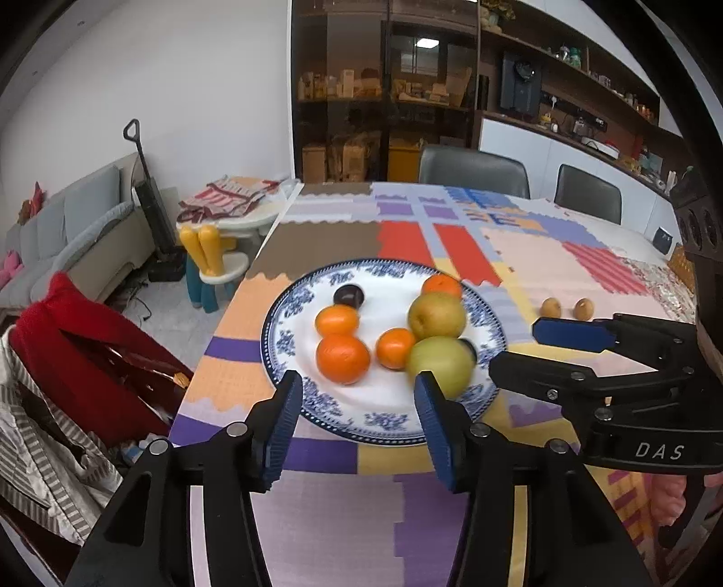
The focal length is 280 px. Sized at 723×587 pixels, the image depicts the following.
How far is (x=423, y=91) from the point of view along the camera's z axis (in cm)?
103.1

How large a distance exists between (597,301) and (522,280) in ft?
0.45

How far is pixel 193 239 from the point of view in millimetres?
1019

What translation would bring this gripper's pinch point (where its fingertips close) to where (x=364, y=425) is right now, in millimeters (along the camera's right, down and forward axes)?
(4, 42, 40)

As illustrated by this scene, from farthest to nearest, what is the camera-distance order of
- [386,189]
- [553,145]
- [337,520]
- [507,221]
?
[553,145]
[386,189]
[507,221]
[337,520]

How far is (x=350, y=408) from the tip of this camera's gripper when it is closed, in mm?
63

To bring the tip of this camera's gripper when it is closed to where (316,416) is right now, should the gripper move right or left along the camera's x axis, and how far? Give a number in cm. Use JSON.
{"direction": "left", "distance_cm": 2.8}

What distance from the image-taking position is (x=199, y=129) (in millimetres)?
1204

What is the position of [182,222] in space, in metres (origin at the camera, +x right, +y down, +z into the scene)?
(-0.818, -0.396, 1.065)

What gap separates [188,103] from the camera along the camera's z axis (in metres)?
1.08

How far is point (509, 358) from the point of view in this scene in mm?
117

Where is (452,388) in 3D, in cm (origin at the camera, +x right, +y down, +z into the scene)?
(6.2, 5.4, 17.1)

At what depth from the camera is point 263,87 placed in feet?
3.59

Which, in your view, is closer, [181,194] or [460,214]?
[460,214]

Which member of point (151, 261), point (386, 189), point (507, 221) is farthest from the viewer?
point (151, 261)

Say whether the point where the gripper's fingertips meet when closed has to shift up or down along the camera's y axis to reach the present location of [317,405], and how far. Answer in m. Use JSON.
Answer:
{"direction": "down", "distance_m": 0.033}

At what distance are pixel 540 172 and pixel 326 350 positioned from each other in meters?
1.40

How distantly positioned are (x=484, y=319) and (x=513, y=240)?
0.26 meters

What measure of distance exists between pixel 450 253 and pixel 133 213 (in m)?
1.91

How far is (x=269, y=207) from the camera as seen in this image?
1140mm

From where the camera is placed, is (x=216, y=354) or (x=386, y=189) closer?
(x=216, y=354)

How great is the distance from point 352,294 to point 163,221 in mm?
1772

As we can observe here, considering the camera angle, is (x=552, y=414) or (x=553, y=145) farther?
(x=553, y=145)

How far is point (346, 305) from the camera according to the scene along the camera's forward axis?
0.25 meters

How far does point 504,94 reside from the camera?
3.411ft

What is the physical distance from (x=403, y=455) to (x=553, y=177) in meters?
1.47

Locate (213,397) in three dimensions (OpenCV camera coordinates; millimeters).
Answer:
(-114, 71, 190)
